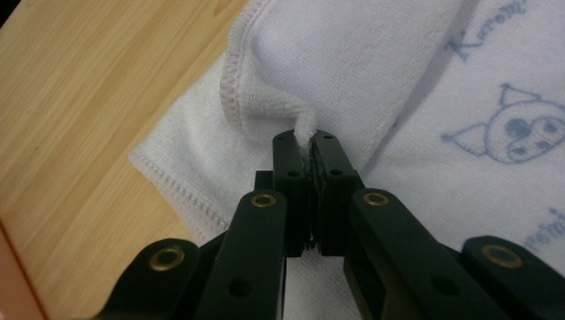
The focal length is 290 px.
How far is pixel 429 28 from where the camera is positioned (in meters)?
0.100

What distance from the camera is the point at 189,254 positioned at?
60mm

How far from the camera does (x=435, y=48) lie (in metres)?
0.099

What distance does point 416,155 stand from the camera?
0.310 feet

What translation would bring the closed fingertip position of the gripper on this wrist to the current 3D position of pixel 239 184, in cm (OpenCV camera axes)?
(-2.7, 0.8, 0.2)

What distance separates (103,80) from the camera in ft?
0.565

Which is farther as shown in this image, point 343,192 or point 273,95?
point 273,95

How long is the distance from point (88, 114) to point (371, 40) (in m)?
0.161

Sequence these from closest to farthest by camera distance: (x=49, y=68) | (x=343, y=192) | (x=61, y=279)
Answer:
(x=343, y=192)
(x=61, y=279)
(x=49, y=68)

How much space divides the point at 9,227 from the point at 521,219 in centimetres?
24.4

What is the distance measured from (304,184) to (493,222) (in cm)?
5.6

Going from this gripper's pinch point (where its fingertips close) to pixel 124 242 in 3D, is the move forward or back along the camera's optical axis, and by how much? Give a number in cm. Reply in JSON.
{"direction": "forward", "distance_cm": 2.6}

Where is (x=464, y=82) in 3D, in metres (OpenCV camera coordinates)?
(0.060, -0.026, 0.095)

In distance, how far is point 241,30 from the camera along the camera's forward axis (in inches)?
5.17

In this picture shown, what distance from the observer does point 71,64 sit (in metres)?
0.187

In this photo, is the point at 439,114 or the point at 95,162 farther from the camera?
the point at 95,162

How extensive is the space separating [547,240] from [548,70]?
0.050 meters

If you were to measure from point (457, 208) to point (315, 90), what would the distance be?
6.5 centimetres

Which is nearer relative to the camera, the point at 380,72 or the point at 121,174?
the point at 380,72

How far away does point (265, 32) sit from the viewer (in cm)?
13.0

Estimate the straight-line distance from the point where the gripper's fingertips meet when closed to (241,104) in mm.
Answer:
36

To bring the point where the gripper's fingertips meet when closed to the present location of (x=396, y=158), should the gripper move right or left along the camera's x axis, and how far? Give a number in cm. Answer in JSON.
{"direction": "right", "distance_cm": 2.8}

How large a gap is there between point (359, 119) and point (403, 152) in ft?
0.063

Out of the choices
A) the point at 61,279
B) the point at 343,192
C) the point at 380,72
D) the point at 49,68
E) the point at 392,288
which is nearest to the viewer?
the point at 392,288

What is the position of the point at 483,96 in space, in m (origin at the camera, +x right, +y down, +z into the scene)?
(0.064, -0.020, 0.091)

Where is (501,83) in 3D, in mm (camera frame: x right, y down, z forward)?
(69, -24, 90)

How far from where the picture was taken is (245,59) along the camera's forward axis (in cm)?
12.4
